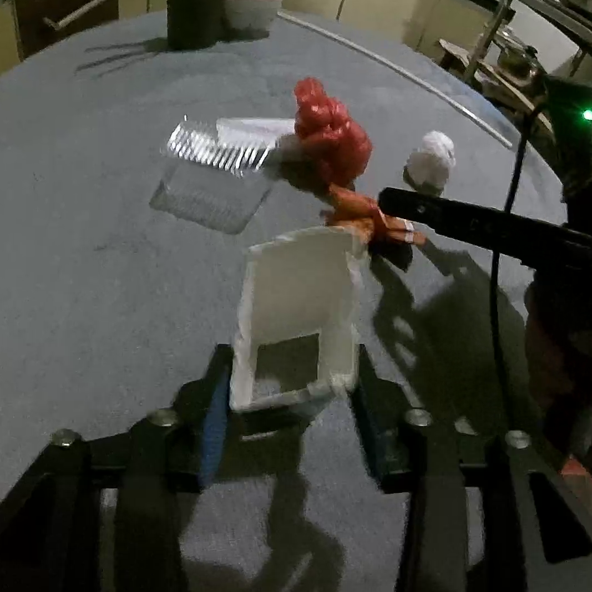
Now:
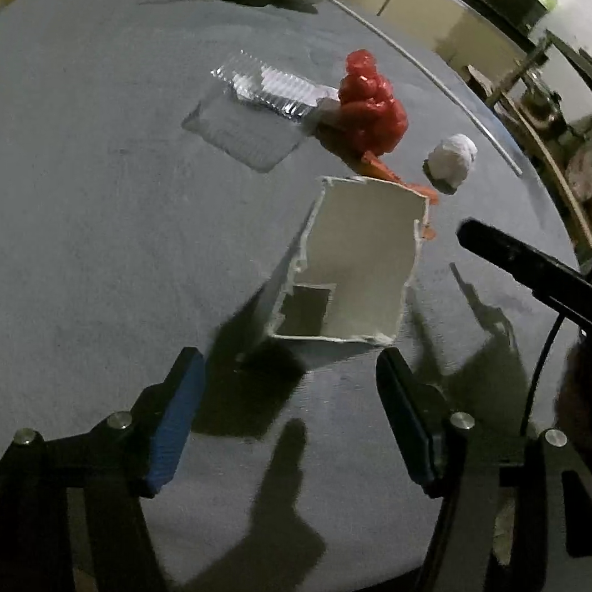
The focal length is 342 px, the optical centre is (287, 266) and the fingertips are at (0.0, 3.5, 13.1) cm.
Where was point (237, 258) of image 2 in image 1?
[223, 331]
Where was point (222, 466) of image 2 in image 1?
[232, 518]
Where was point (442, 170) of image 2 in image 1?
[422, 173]
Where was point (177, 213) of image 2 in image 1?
[161, 301]
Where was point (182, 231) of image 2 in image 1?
[168, 316]
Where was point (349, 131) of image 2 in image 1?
[315, 163]
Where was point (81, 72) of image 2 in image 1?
[49, 173]
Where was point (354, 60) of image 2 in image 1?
[301, 93]
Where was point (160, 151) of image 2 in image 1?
[134, 239]
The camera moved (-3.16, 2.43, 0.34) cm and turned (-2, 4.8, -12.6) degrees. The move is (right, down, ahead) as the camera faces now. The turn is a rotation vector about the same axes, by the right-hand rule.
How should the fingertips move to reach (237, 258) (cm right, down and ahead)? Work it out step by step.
Same point in image 1: (223, 331)
Lens distortion: small
Without the rotation = (223, 331) rotated by (2, -4.8, 12.6) degrees = (182, 301)
Disparity in x = 182 − 237 = -55 px
Pixels from centre = 182 − 287 = -105 px
Depth = (focal length × move right − pixels from centre × move ahead) / disparity = (342 × (-3.16) − (-105) × 0.34) / (-55) = (-1080.72 − (-35.7)) / (-55) = -1045.02 / (-55) = 19.0 cm
Right of the camera = (x − centre x) × depth / focal length = (237 − 287) × 19.0 / 342 = -2.8 cm
Down from the camera = (y − centre y) × depth / focal length = (258 − 266) × 19.0 / 342 = -0.4 cm
From the fingertips = (right, down, depth) − fingertips = (-2.8, -0.4, 19.0) − (0.0, 3.5, 13.1) = (-2.8, -3.9, 5.9) cm
Is that point where the fingertips would close? no
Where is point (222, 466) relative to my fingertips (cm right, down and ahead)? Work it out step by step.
Same point in image 1: (232, 518)
Lens distortion: too large to triangulate
Depth by eye ≈ 13.3 cm
Right of the camera ≈ -2.9 cm
Down from the camera ≈ 9.0 cm
From the fingertips = (right, down, depth) − fingertips = (-2.9, 9.0, 13.3) − (0.0, 3.5, 13.1) = (-2.9, 5.5, 0.2) cm
Is that point where the fingertips would close? no
